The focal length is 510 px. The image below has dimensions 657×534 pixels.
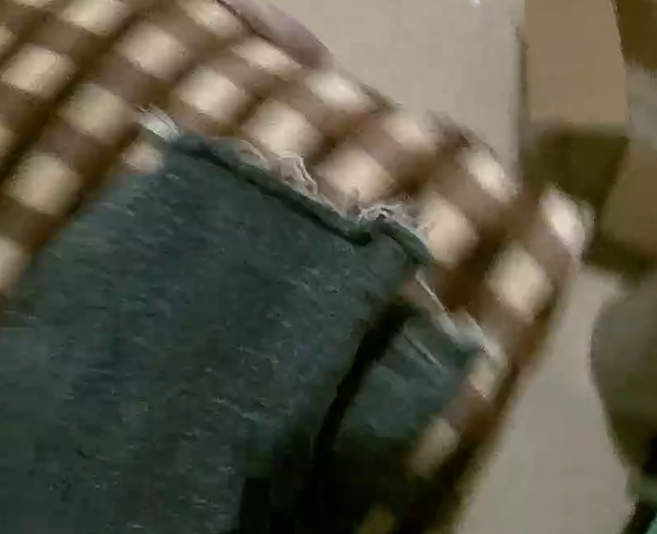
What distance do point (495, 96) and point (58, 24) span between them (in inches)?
17.49

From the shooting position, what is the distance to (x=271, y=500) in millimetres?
109

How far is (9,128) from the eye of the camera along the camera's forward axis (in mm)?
138

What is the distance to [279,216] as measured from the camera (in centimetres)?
14.1

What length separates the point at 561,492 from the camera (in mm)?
447

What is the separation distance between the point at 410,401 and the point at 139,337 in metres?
0.075

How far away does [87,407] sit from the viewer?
12.3cm

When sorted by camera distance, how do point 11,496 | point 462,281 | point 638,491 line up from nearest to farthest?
point 11,496 < point 462,281 < point 638,491

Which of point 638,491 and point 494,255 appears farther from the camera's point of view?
point 638,491

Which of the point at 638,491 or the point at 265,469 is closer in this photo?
the point at 265,469

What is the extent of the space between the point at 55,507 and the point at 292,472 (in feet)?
0.219

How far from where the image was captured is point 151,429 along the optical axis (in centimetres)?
12.3

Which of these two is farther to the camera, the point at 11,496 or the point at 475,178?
the point at 475,178

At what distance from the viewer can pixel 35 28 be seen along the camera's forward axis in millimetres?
150

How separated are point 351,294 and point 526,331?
61mm

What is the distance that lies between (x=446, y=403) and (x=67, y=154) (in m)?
0.136

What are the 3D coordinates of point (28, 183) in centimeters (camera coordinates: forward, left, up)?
(13.7, 9.1, 2.9)

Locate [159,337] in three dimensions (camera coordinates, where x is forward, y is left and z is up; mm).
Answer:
(131, 45, -18)

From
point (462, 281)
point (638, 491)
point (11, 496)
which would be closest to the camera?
point (11, 496)

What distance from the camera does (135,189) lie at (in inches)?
5.66

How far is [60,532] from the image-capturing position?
0.110 m

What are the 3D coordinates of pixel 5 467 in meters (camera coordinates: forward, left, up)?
(0.115, 0.091, -0.054)

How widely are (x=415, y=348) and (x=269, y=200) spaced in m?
0.057
